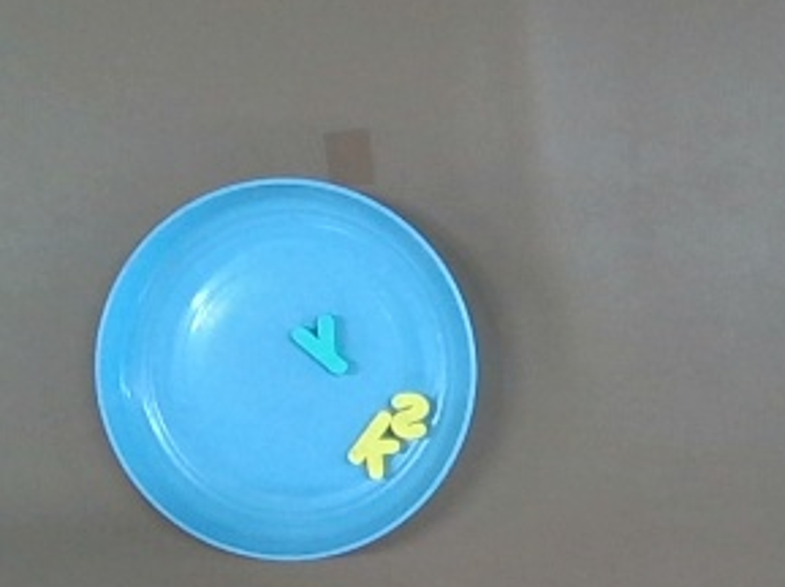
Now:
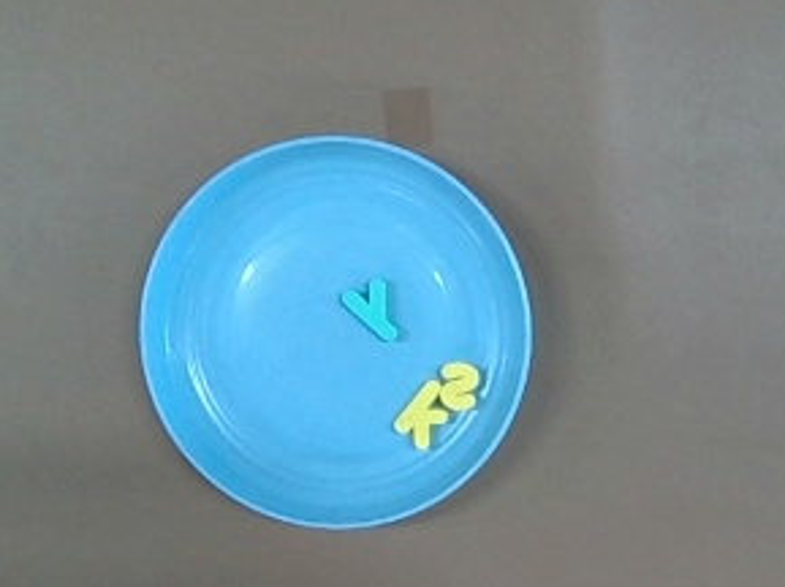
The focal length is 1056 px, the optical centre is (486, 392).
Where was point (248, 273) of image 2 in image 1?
[200, 314]
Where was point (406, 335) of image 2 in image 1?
[355, 368]
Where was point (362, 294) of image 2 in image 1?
[311, 330]
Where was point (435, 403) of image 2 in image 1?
[387, 433]
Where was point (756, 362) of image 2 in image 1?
[699, 380]
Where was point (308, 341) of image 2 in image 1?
[261, 378]
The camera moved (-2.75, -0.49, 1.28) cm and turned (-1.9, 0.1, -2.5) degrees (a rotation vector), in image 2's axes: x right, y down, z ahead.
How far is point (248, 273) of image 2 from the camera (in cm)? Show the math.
In image 1: (200, 314)
Lens distortion: small
Without the rotation = (200, 314) rotated by (1.9, -0.1, 2.5) degrees = (202, 266)
Parallax in x = 202 - 248 = -46 px
Pixels from centre = 202 - 486 = -284 px
Depth = (focal length · move right - pixels from centre · move ahead) / parallax = (1056 · (-2.75) - (-284) · 1.28) / (-46) = (-2904 - (-363.52)) / (-46) = -2540.48 / (-46) = 55.2 cm
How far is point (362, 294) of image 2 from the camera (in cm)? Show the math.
In image 1: (311, 330)
Lens distortion: small
Without the rotation = (311, 330) rotated by (1.9, -0.1, 2.5) degrees = (312, 287)
Parallax in x = 312 - 362 = -50 px
Pixels from centre = 312 - 486 = -174 px
Depth = (focal length · move right - pixels from centre · move ahead) / parallax = (1056 · (-2.75) - (-174) · 1.28) / (-50) = (-2904 - (-222.72)) / (-50) = -2681.28 / (-50) = 53.6 cm
